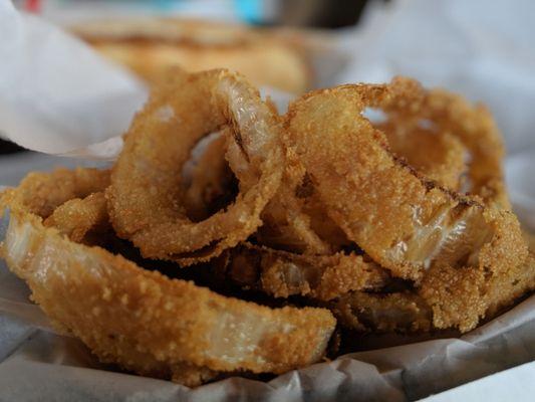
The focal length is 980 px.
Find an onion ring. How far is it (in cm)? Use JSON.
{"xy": [392, 191], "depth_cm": 26.1}
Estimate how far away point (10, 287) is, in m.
0.284
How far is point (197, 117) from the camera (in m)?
0.297
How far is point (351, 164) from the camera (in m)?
0.262
